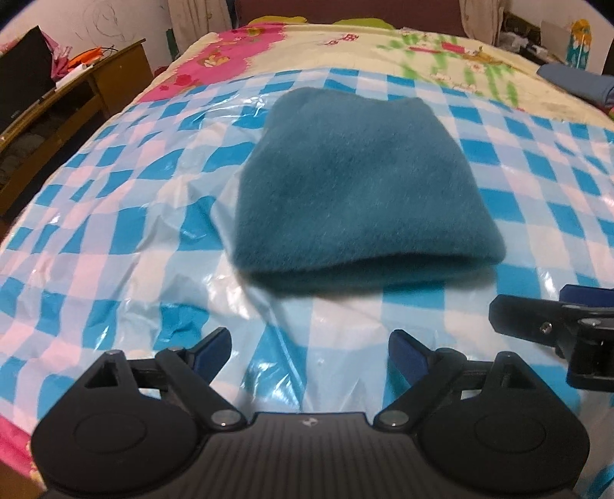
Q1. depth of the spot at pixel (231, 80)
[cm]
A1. The camera is 53.2 cm from the spot at pixel (231, 80).

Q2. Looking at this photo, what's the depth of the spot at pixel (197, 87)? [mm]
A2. Depth: 532 mm.

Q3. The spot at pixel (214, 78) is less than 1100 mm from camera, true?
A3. Yes.

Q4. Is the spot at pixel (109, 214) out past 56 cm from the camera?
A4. No.

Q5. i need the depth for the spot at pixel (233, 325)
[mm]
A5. Roughly 207 mm from the viewpoint.

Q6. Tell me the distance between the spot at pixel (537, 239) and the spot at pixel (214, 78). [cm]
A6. I'd say 74.4 cm.

